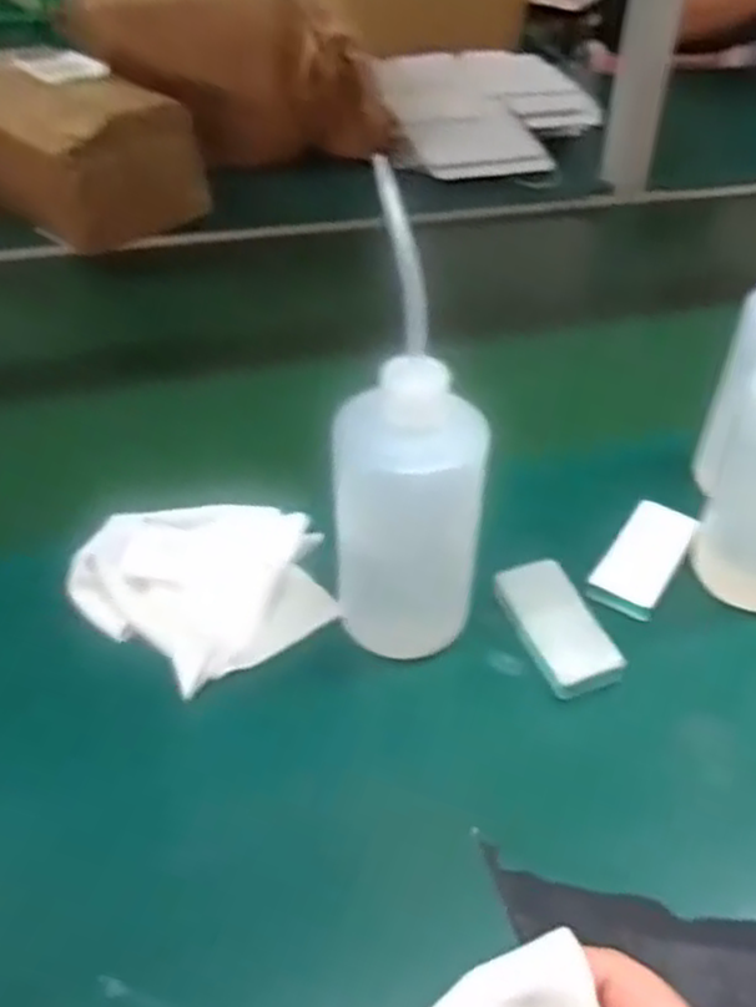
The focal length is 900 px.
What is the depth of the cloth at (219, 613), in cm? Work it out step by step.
Edges: (69, 601), (337, 603)
Actual size ≈ 15.9 cm
Size in pixels = √((337 − 69)² + (603 − 601)²) = 268 px
Distance from the camera = focal length × actual size / size in pixels = 900 × 15.9 / 268 = 53.4 cm
